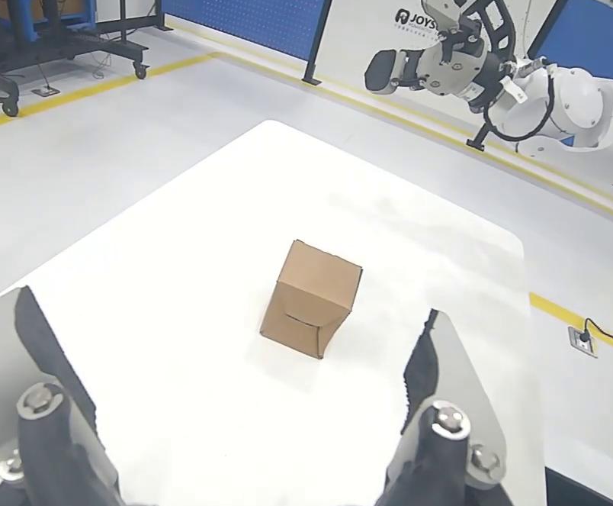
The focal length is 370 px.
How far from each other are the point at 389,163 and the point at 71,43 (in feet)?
6.91

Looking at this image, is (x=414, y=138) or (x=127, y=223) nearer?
(x=127, y=223)

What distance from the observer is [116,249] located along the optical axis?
0.42m

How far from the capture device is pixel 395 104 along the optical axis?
3.18 meters

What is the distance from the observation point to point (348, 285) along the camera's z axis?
38.1 centimetres

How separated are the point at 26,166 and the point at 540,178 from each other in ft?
10.74

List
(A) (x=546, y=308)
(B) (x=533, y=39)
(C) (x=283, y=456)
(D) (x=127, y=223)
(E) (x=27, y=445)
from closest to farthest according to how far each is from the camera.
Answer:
(E) (x=27, y=445)
(C) (x=283, y=456)
(D) (x=127, y=223)
(A) (x=546, y=308)
(B) (x=533, y=39)

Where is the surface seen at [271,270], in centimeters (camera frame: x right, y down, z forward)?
(-4.6, 2.3, 49.1)

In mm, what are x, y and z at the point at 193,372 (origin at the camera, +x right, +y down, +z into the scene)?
(-110, 117, 338)

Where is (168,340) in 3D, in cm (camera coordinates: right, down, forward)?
(-14.2, 8.9, 35.5)

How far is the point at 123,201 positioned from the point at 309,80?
2.30 meters

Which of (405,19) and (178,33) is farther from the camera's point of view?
(178,33)

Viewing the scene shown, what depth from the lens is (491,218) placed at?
2270 mm

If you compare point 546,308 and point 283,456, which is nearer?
point 283,456

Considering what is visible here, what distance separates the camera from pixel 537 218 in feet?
8.01

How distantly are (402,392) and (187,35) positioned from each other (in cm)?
390.6

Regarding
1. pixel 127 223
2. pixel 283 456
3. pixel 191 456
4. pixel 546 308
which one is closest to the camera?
pixel 191 456

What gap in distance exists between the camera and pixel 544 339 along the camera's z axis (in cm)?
156.7

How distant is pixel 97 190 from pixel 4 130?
662 millimetres

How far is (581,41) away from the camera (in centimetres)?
253.6

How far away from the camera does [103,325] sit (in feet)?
1.11

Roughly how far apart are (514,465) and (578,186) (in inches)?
124.06

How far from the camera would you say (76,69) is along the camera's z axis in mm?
2279
